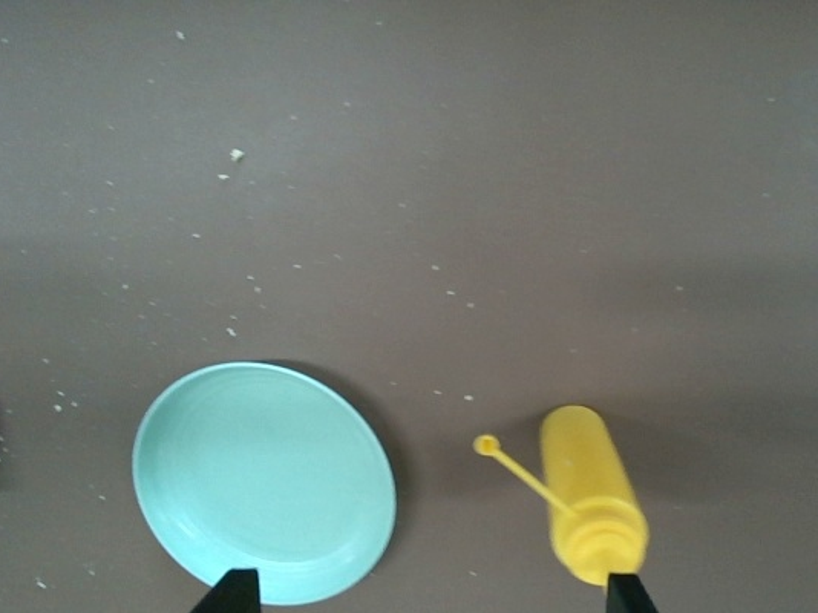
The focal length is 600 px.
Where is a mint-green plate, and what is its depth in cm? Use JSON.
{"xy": [262, 474], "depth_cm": 45.6}
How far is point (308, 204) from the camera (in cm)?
40.2
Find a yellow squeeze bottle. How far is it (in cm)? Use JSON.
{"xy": [599, 527], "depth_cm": 29.2}
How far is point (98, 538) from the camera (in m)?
0.492
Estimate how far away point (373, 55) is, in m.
0.373
